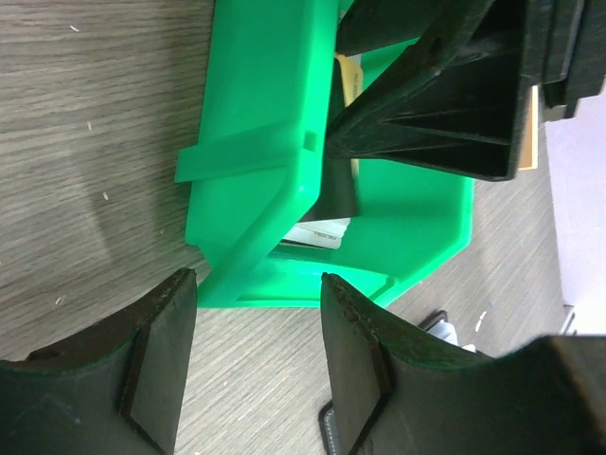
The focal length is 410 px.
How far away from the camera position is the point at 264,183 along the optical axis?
0.131 meters

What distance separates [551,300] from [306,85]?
601 millimetres

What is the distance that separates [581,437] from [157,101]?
0.174 metres

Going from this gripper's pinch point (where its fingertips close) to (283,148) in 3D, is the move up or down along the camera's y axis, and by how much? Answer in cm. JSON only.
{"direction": "up", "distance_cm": 4.3}

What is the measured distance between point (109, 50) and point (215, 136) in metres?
0.053

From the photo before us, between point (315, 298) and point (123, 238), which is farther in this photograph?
point (315, 298)

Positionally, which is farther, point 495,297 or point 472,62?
point 495,297

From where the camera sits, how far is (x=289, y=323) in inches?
8.88

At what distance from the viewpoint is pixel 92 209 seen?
0.489 ft

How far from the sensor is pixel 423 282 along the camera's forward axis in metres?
0.334

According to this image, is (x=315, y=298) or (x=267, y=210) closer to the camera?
(x=267, y=210)

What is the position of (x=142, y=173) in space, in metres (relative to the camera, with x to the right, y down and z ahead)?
(-0.067, -0.022, 0.164)

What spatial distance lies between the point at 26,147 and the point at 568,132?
2.071 feet

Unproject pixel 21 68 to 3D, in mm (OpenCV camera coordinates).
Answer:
(-97, -55, 131)

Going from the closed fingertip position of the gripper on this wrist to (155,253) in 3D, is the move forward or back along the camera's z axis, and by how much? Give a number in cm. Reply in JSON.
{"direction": "forward", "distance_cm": 2.0}

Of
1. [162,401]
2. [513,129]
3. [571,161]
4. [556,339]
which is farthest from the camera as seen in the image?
[571,161]

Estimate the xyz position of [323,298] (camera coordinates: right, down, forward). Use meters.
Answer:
(0.006, 0.024, 0.138)

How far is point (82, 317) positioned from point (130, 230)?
3.7 cm

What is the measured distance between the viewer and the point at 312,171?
0.401 feet

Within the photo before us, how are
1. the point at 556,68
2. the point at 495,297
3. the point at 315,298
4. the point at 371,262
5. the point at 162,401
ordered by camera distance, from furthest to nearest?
the point at 495,297 > the point at 371,262 > the point at 315,298 > the point at 556,68 > the point at 162,401

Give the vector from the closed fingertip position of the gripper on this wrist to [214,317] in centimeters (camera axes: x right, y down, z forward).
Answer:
(-2.5, 2.3, 4.1)

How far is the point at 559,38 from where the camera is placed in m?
0.107

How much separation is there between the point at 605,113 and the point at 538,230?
16.4 cm

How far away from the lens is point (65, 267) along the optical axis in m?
0.142

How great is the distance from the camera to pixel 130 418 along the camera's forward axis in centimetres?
7.2

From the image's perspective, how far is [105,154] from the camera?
153 mm

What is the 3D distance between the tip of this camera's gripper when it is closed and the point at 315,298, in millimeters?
46
